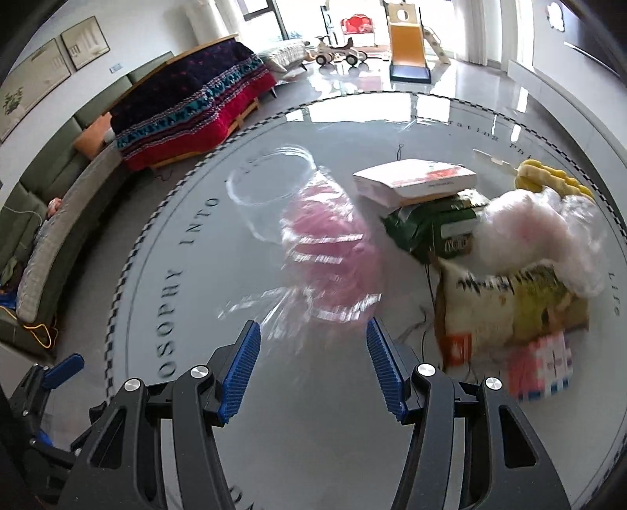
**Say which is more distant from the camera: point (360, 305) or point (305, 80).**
point (305, 80)

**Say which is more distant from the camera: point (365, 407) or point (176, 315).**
point (176, 315)

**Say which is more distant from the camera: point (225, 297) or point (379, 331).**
point (225, 297)

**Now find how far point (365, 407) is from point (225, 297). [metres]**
0.149 m

